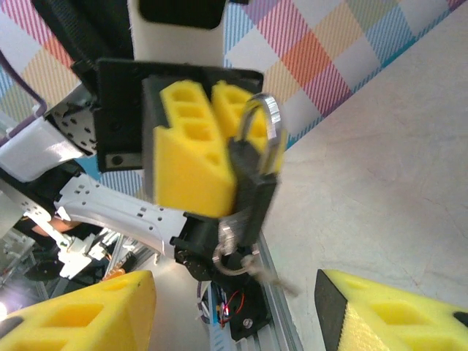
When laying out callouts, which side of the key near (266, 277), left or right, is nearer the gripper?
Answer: left
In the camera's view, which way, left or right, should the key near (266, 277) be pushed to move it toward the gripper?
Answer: left
